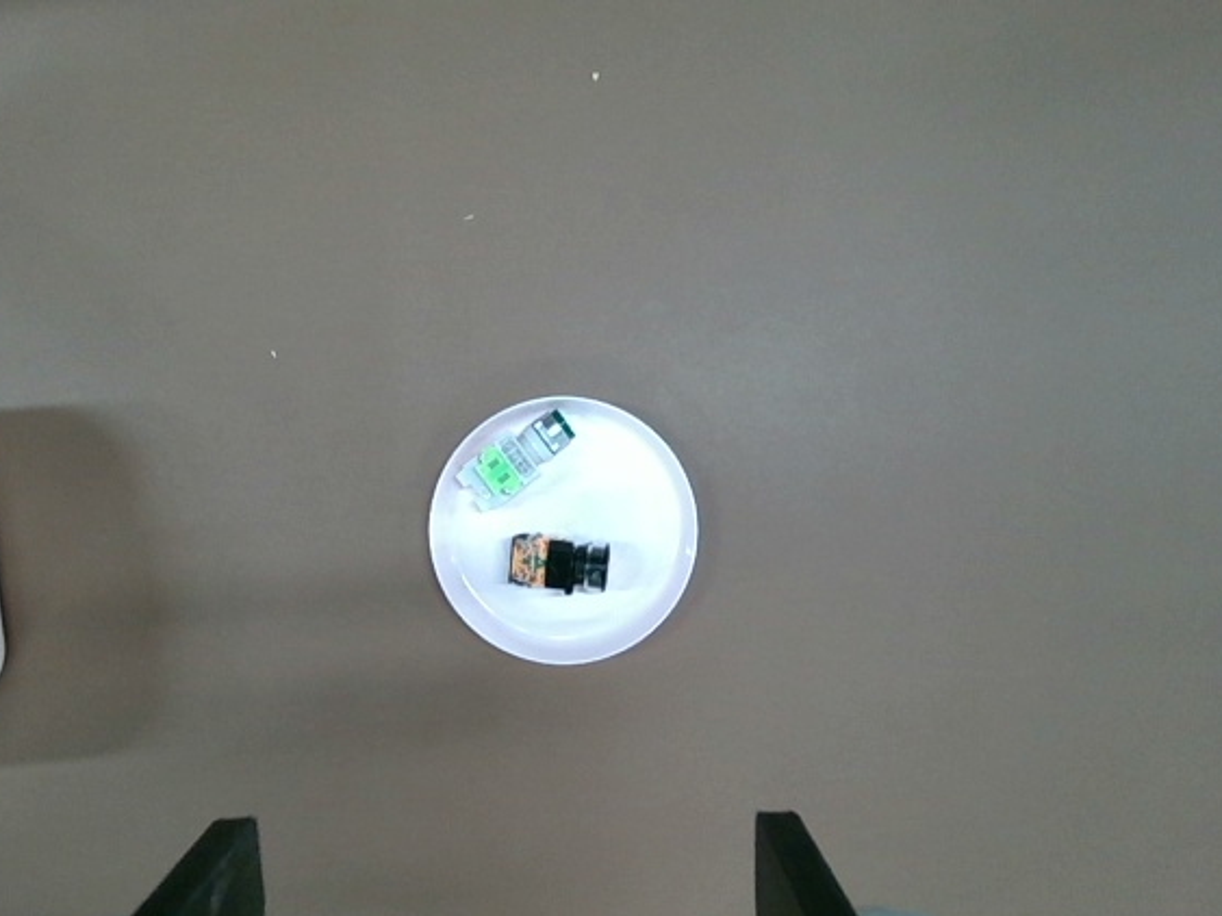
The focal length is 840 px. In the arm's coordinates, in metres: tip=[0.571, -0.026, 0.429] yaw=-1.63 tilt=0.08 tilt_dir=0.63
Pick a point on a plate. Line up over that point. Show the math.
Plate: at (621, 480)
Where the gripper would land: (572, 580)
Offset right in the image ≈ 0.035 m
Offset up in the image ≈ 0.066 m
Image right, in the arm's axes = (cos(yaw), sin(yaw)) = (cos(-1.63), sin(-1.63)) = (-0.059, -0.998)
Image up, in the arm's axes = (-sin(yaw), cos(yaw)) = (0.998, -0.059)
Move = offset right * image right + offset up * image up = 0.035 * (-0.059, -0.998) + 0.066 * (0.998, -0.059) = (0.064, -0.039) m
Target = tip + move = (0.571, -0.026) + (0.064, -0.039) = (0.635, -0.065) m
Distance to move = sqrt(0.064^2 + (-0.039)^2) = 0.075 m
Lined up to begin with (within 0.02 m)? 0.075 >= 0.02, so no
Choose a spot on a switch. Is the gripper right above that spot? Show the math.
Switch: at (558, 565)
Where the gripper would land: (572, 580)
Offset right in the image ≈ -0.009 m
Offset up in the image ≈ 0.011 m
Image right, in the arm's axes = (cos(yaw), sin(yaw)) = (cos(-1.63), sin(-1.63)) = (-0.059, -0.998)
Image up, in the arm's axes = (-sin(yaw), cos(yaw)) = (0.998, -0.059)
Move = offset right * image right + offset up * image up = -0.009 * (-0.059, -0.998) + 0.011 * (0.998, -0.059) = (0.012, 0.008) m
Target = tip + move = (0.571, -0.026) + (0.012, 0.008) = (0.583, -0.018) m
Distance to move = sqrt(0.012^2 + 0.008^2) = 0.014 m
Lined up (within 0.02 m)? 0.014 < 0.02, so yes
